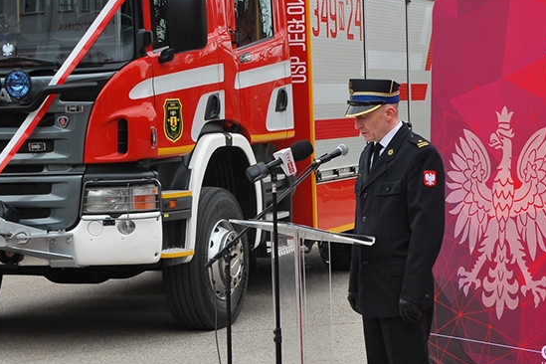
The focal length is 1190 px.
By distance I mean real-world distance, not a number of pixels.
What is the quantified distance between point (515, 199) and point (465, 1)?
1.27m

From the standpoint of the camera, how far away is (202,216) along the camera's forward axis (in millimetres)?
9479

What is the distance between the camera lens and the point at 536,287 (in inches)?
278

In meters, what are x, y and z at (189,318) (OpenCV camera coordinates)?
(-0.66, 1.09, 9.52)

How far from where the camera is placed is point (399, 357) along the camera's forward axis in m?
5.52

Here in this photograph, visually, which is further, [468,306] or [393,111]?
[468,306]

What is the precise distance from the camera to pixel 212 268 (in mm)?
9521

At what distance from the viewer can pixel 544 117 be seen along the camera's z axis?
22.9 feet

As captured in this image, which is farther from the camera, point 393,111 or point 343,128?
point 343,128

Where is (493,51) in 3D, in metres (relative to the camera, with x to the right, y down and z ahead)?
(1.35, -0.80, 7.22)

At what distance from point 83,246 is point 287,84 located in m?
2.90

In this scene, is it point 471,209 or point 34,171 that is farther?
point 34,171

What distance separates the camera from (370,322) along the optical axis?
5.65 meters

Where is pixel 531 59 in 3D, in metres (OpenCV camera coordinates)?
(1.53, -0.73, 7.02)

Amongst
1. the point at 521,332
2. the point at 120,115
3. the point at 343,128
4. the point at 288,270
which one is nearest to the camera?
the point at 288,270

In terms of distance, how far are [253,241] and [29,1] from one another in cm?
281

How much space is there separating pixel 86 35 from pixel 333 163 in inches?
140

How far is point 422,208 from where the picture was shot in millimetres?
5434

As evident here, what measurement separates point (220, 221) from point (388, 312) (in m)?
3.83

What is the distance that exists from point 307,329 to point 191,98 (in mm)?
4212

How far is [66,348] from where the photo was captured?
366 inches

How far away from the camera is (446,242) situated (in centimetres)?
761

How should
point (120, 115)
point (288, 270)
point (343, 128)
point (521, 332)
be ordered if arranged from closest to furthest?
1. point (288, 270)
2. point (521, 332)
3. point (120, 115)
4. point (343, 128)
